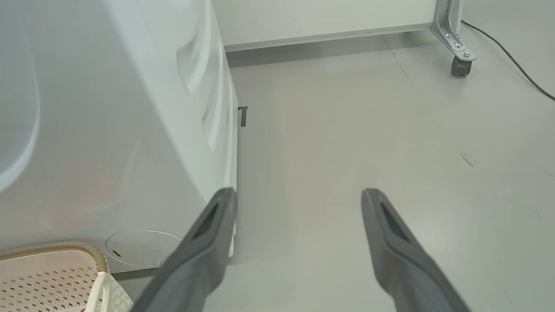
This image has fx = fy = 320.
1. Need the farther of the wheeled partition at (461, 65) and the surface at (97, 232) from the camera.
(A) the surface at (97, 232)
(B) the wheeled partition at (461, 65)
B
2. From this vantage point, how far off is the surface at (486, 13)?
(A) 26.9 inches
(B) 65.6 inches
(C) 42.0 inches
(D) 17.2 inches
C
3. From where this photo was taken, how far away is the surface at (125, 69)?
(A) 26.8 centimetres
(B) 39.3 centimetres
A
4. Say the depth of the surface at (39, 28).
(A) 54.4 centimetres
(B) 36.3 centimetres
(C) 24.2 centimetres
C
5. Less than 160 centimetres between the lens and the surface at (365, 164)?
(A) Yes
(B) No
A
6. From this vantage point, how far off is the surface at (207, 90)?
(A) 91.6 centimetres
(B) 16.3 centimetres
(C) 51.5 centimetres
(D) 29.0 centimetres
C
